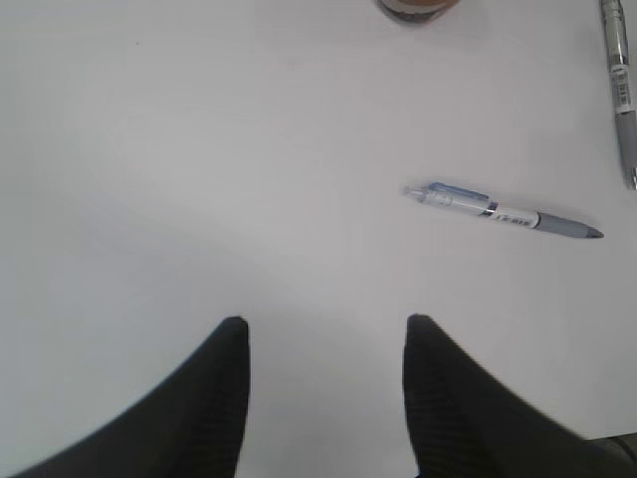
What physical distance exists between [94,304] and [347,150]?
0.17 meters

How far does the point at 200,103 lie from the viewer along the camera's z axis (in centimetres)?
28.0

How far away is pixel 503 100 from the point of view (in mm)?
322

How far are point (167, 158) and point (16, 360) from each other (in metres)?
0.13

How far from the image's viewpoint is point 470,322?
0.32m

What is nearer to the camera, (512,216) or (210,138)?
(210,138)

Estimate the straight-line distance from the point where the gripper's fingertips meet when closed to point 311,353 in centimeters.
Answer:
18.0

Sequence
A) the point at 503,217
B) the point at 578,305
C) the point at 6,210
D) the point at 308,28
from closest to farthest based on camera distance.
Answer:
the point at 6,210 < the point at 308,28 < the point at 503,217 < the point at 578,305

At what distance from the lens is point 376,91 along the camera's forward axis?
303mm

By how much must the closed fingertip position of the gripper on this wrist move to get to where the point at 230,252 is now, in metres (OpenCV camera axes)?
(-0.054, -0.015, 0.163)

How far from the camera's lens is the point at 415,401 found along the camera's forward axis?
4.24 inches

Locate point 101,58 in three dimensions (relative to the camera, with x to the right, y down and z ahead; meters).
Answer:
(-0.118, -0.089, 0.268)

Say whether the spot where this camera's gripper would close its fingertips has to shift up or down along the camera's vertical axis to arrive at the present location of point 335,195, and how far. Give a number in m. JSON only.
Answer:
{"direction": "up", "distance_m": 0.048}

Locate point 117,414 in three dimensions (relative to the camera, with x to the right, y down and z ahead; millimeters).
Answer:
(-111, 106, 273)

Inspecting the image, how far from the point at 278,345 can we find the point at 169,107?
0.15m

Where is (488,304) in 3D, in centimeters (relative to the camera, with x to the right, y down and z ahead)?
(11.0, 5.3, 32.1)

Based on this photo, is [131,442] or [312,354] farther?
[312,354]

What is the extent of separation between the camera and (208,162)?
28.1 cm

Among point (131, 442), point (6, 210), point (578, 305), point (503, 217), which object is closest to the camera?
point (131, 442)

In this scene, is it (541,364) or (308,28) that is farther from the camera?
(541,364)

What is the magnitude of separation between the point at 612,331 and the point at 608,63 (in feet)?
0.60

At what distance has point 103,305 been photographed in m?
0.27

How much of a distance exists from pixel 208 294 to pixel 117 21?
158 millimetres

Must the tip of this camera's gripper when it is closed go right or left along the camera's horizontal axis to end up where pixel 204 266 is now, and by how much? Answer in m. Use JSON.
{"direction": "left", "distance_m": 0.068}

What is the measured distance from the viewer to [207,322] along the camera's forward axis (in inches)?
11.07

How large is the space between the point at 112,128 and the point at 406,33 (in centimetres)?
18.4

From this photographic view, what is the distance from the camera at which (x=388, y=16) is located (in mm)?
303
